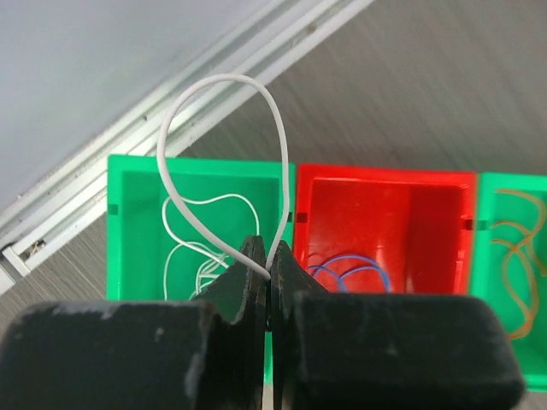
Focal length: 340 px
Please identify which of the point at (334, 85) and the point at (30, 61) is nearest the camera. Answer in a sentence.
Of the point at (334, 85) and the point at (30, 61), the camera is closer to the point at (30, 61).
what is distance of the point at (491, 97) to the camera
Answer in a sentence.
The point at (491, 97) lies at roughly 295mm from the camera.
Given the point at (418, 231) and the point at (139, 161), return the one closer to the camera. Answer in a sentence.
Depth-wise, of the point at (418, 231) and the point at (139, 161), the nearer is the point at (139, 161).
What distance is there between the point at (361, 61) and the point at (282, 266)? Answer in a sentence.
The vector from the point at (361, 61) to the point at (282, 266) has a length of 244mm.
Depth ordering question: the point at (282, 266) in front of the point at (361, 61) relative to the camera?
yes
